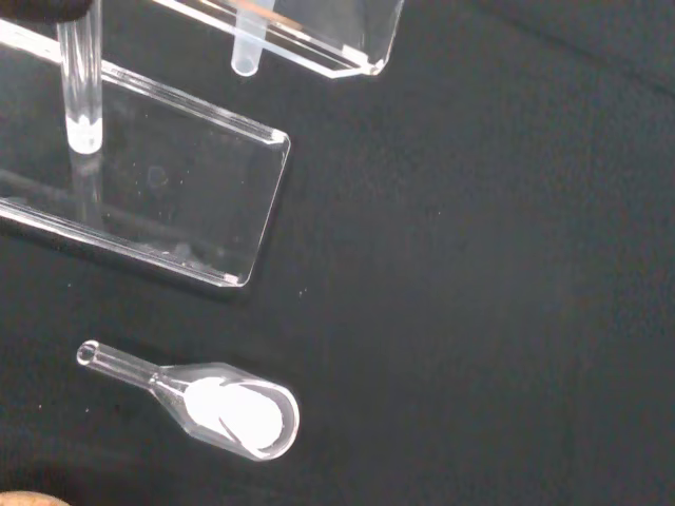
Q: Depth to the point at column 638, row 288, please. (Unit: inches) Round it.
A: ~17in
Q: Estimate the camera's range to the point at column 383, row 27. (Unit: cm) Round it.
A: ~18cm
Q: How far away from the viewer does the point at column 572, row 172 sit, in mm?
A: ~443mm
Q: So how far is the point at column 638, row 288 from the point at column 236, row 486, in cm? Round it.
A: ~29cm
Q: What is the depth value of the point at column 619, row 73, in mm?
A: ~491mm
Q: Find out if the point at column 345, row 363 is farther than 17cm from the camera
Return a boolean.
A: true
